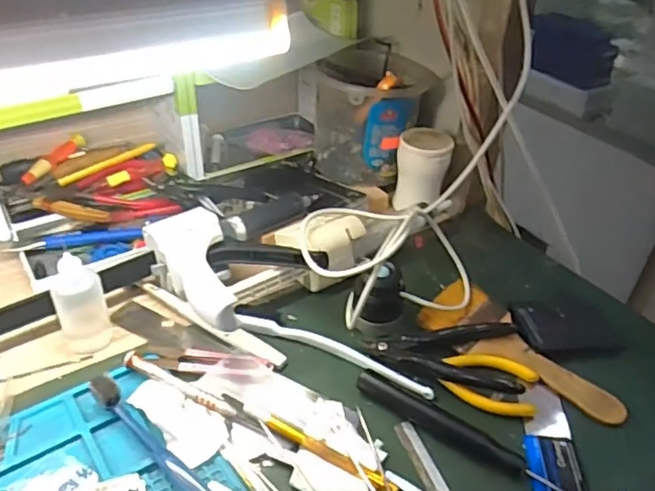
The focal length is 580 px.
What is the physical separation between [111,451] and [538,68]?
3.666 feet

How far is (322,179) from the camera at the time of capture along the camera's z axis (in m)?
0.648

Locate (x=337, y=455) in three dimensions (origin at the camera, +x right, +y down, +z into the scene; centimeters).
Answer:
(0.6, 13.5, 37.3)

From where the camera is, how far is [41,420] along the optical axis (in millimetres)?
389

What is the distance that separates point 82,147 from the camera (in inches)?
24.79

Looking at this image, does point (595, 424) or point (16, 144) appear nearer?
point (595, 424)

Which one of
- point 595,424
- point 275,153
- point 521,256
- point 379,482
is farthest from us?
point 275,153

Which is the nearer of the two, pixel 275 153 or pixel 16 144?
pixel 16 144

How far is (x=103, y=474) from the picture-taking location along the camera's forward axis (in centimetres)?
36.0

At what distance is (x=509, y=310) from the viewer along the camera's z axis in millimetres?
484

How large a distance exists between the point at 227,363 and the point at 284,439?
0.079 metres

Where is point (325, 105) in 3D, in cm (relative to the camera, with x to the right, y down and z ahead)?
(-0.2, -14.6, 60.1)

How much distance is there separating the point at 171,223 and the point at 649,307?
947 millimetres

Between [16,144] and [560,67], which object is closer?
[16,144]

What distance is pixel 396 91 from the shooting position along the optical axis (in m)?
0.565

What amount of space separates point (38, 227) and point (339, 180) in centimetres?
30.7

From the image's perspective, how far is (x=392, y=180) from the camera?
61.8cm

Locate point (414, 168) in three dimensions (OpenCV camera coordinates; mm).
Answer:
(89, -78, 587)

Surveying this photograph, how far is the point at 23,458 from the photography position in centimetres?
36.7

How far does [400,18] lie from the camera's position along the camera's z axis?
66.7 cm

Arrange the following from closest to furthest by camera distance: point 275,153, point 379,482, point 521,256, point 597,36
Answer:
point 379,482 → point 521,256 → point 275,153 → point 597,36

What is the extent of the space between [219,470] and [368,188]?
342mm

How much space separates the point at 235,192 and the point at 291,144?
0.100 meters
